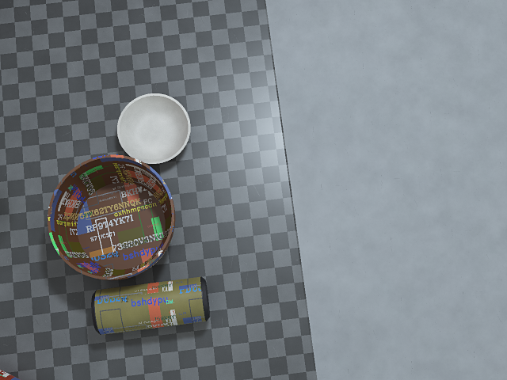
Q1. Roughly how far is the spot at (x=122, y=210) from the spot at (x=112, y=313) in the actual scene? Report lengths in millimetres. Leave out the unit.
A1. 139

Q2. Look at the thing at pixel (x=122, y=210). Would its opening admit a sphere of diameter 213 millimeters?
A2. no

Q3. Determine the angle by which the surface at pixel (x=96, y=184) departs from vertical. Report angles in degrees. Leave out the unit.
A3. 24

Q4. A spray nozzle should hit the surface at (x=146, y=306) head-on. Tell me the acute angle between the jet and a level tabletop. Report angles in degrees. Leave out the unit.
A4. 85

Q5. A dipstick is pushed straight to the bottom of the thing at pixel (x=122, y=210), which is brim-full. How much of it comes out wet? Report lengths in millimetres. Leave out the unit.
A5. 69

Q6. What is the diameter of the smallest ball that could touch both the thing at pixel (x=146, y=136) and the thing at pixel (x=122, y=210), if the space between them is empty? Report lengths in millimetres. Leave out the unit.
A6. 13

